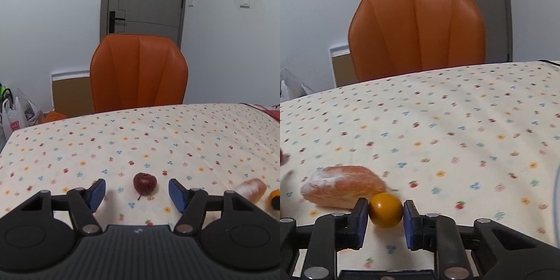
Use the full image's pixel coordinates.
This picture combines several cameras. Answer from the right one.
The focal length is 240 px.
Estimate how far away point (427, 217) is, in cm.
10.1
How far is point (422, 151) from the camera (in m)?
0.237
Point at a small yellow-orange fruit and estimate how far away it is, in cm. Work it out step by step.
Location: (385, 210)
Edges: (385, 192), (385, 228)
Size in the image = 228 - 192 = 36 px
True size ~ 2.0 cm
Depth = focal length * true size / size in the image = 240 * 2.0 / 36 = 13.3 cm
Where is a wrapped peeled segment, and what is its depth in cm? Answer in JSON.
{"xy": [345, 185], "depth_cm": 17.6}
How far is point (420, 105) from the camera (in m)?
0.312
